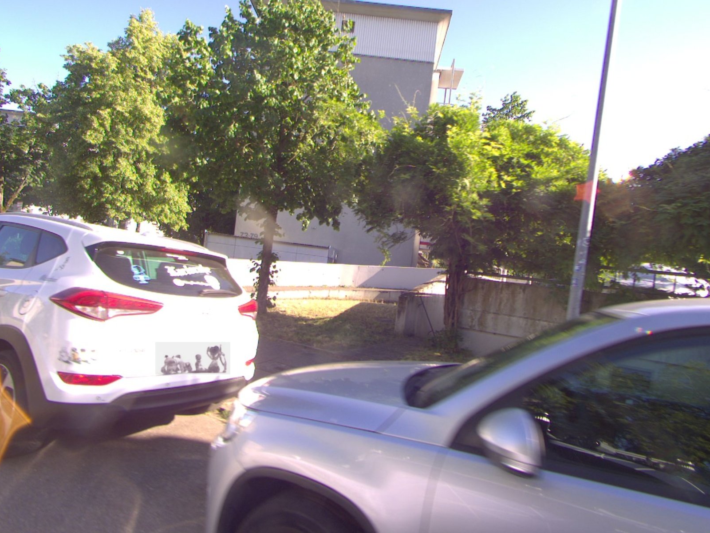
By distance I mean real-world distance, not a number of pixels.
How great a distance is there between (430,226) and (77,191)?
17.0 metres

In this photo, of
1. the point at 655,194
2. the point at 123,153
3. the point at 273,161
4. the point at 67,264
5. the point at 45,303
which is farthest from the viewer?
the point at 123,153

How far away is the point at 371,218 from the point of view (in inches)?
405

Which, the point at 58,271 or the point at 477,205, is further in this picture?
the point at 477,205

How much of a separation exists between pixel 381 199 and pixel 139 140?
39.2 ft

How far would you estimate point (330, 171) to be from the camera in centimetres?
953

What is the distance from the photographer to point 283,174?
1008 cm

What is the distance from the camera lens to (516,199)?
722 cm

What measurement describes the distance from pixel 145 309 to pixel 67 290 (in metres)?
0.48

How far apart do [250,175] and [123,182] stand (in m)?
11.2

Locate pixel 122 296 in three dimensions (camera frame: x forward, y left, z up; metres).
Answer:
(2.89, 1.53, -0.19)

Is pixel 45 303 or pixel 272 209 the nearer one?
pixel 45 303

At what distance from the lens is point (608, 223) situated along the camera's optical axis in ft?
24.4

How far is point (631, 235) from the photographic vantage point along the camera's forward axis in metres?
7.20

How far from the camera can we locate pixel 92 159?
1677 cm

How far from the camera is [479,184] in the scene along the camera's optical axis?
6816 mm

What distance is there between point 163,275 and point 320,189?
7215 mm

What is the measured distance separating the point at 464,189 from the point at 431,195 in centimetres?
96

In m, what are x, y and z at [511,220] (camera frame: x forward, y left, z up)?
(8.86, -3.17, 0.88)

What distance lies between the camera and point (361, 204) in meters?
9.71

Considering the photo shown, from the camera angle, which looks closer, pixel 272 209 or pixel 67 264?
pixel 67 264

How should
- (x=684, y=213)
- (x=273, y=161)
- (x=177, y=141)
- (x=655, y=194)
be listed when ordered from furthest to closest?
1. (x=273, y=161)
2. (x=177, y=141)
3. (x=655, y=194)
4. (x=684, y=213)

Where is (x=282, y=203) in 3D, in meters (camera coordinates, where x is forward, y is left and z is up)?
(9.63, 1.58, 1.32)
